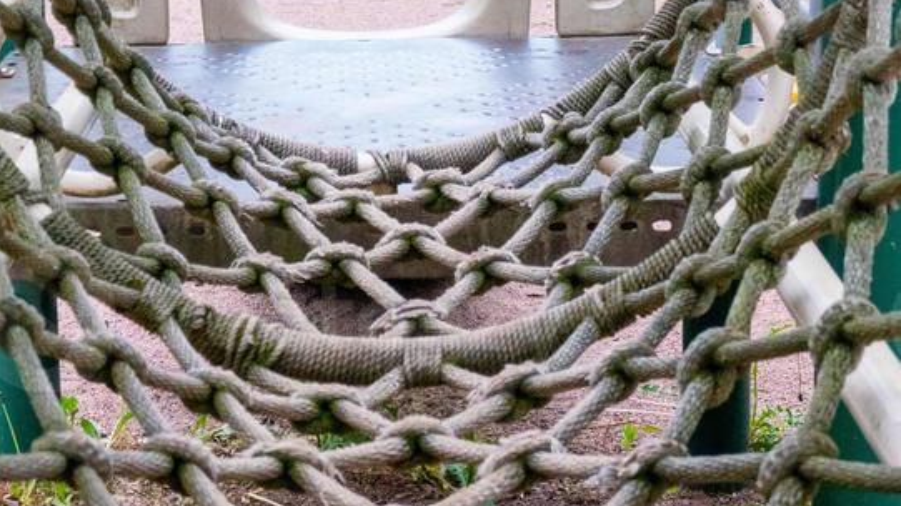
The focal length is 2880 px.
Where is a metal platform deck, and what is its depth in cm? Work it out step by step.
Pixel: (372, 120)
Endpoints: (7, 105), (676, 140)
Size in pixels = sqrt((676 - 7)^2 + (140 - 105)^2) = 670 px
True size: about 83.4 cm
Depth = focal length * true size / size in pixels = 2880 * 83.4 / 670 = 358.5 cm
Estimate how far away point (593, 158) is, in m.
2.957
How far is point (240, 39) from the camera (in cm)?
388.6
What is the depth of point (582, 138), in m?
2.996
